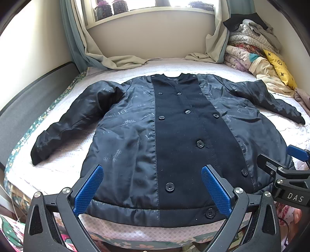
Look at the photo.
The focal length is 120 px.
Prompt: Depth check: which is nearer the camera, the large dark navy jacket at pixel x=174, y=135 or pixel x=158, y=117?
Response: the large dark navy jacket at pixel x=174, y=135

Prompt: What is the depth value of pixel x=144, y=38? Roughly is fine.
Response: 799 mm

Prompt: Need the closer of pixel x=118, y=187 and pixel x=142, y=217 to the camera.
Response: pixel x=142, y=217

Prompt: Taking pixel x=130, y=231 as the closer one, how much farther is pixel x=84, y=165? Roughly is fine.
Response: 50 mm

Prompt: Say the depth of pixel x=140, y=58. Roughly is fine.
Response: 851 mm

